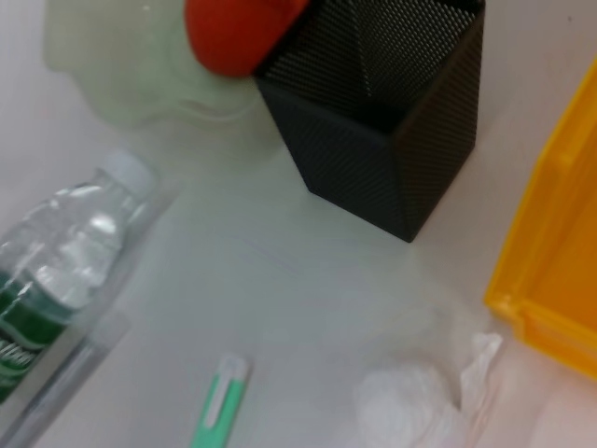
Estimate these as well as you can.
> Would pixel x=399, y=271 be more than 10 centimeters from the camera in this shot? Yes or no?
yes
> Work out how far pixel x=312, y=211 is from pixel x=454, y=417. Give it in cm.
That's roughly 13 centimeters.
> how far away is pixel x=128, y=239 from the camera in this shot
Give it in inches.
Its depth is about 14 inches.
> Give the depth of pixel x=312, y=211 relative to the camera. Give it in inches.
Roughly 13 inches from the viewpoint.
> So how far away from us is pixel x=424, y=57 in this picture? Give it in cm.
The depth is 28 centimeters.
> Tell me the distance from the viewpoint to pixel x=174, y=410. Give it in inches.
That's 12 inches.
